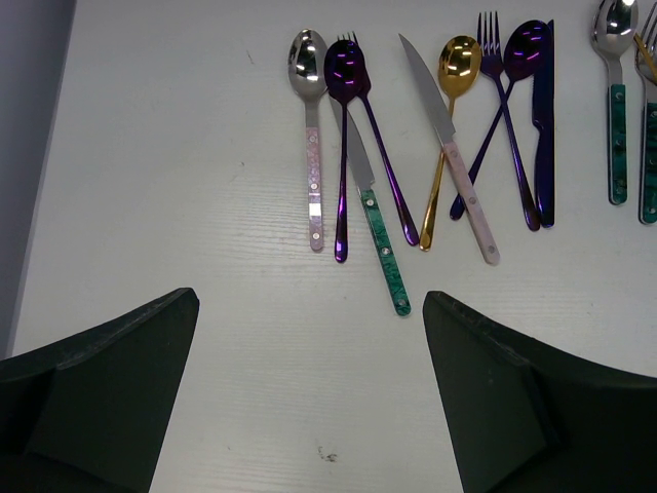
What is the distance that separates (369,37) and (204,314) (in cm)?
31.2

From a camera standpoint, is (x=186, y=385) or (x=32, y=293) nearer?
(x=186, y=385)

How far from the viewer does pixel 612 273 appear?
34.3cm

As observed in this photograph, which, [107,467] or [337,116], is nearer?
[107,467]

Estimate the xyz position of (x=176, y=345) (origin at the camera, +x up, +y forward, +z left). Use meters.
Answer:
(-0.030, 0.130, 0.048)

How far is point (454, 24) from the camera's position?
0.399 meters

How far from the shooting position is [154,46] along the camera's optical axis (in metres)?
0.409

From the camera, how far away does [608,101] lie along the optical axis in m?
0.375

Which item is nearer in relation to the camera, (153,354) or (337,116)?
(153,354)

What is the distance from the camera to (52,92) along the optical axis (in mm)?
427

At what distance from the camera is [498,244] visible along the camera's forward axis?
353 millimetres

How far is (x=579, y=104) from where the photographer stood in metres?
0.376

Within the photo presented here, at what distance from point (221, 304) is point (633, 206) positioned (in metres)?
0.377

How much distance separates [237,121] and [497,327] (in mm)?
344

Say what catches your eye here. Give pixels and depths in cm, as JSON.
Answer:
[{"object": "pink-handled spoon", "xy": [308, 62], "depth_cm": 37.1}, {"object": "green-handled knife", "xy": [375, 237], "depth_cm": 35.3}, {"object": "gold spoon", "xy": [458, 62], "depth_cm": 36.4}]

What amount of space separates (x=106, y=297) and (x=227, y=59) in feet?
0.849

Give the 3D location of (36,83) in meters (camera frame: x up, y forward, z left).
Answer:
(0.178, 0.418, 0.304)

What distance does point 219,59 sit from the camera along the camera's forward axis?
0.402m
